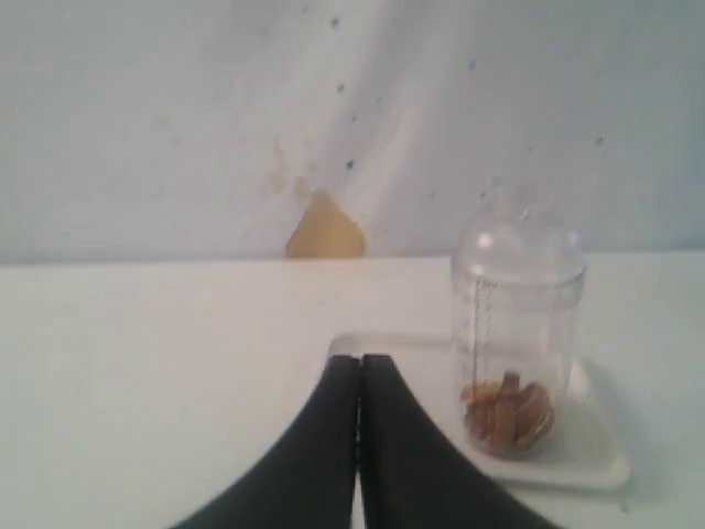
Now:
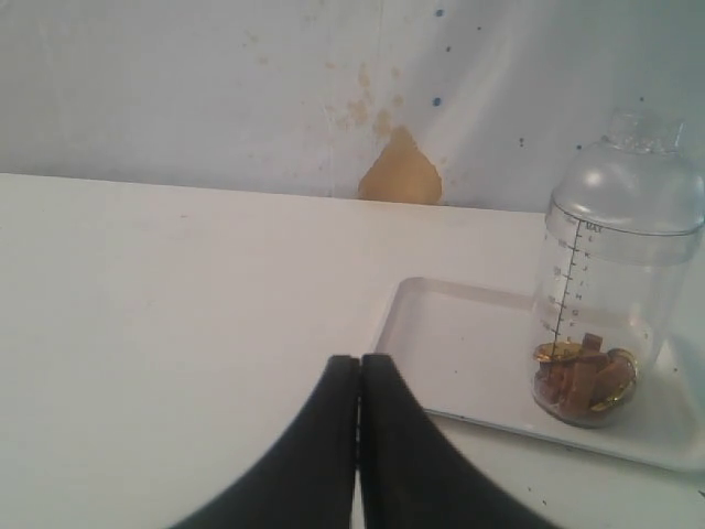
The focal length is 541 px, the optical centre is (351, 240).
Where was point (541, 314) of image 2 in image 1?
[460, 361]
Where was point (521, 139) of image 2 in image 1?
[430, 191]
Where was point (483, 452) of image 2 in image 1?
hidden
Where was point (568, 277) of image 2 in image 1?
[476, 329]
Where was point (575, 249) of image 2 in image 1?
[477, 305]
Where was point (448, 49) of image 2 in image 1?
[354, 118]
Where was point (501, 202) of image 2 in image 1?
[420, 249]
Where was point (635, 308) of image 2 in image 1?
[538, 348]
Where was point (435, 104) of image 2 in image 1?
[348, 167]
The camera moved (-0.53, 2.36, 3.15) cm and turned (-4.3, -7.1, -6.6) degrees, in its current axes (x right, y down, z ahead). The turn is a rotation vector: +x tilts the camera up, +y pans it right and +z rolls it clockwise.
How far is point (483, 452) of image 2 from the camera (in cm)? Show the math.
In image 1: hidden, so can't triangulate
Depth ≈ 35.5 cm
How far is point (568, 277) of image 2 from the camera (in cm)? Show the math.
In image 1: (476, 329)
Lens distortion: small
Corrected for the turn = (476, 329) rotated by (4.3, 7.1, 6.6) degrees = (538, 308)
Shift in y = 308 − 277 = 31 px
Pixels from centre = 308 − 240 = 68 px
Depth = (focal length × move down − pixels from centre × move ahead) ÷ shift = (541 × 2.36 − 68 × 3.15) ÷ 31 = (1276.76 − 214.2) ÷ 31 = 1062.56 ÷ 31 = 34.3 cm
